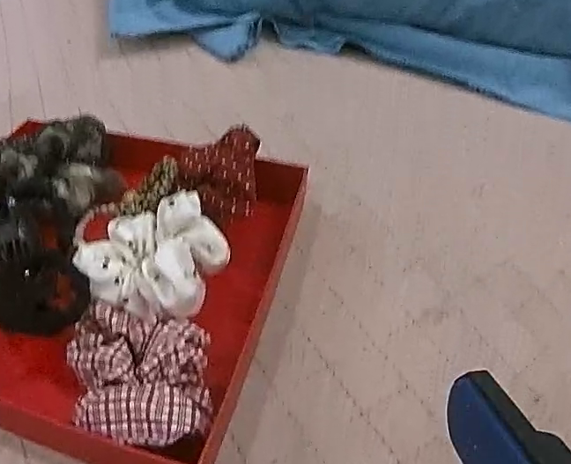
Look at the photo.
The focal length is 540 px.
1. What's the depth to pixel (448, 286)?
Roughly 35.1 cm from the viewpoint.
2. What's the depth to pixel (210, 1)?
Roughly 62.8 cm from the viewpoint.
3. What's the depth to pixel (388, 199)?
Roughly 41.8 cm from the viewpoint.
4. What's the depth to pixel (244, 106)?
Roughly 50.9 cm from the viewpoint.
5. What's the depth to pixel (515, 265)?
Roughly 37.1 cm from the viewpoint.
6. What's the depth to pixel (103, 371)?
Roughly 24.4 cm from the viewpoint.
